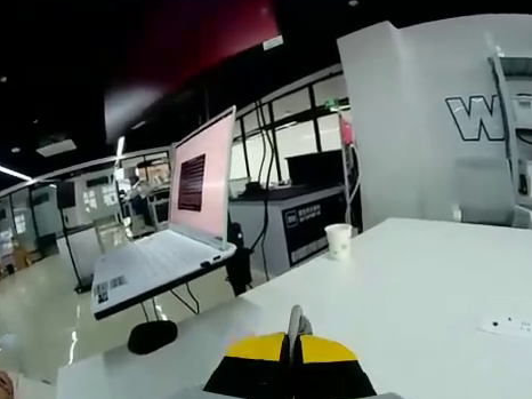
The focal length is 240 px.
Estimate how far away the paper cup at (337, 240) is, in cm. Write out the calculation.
Actual span ~ 9.0 cm
Opposite edges: (337, 224), (337, 258)
Span in the image = 258 - 224 = 34 px
Depth = focal length * actual span / span in the image = 240 * 9.0 / 34 = 63.5 cm
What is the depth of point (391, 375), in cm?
22.9
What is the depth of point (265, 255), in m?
2.396
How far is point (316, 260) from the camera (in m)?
0.647
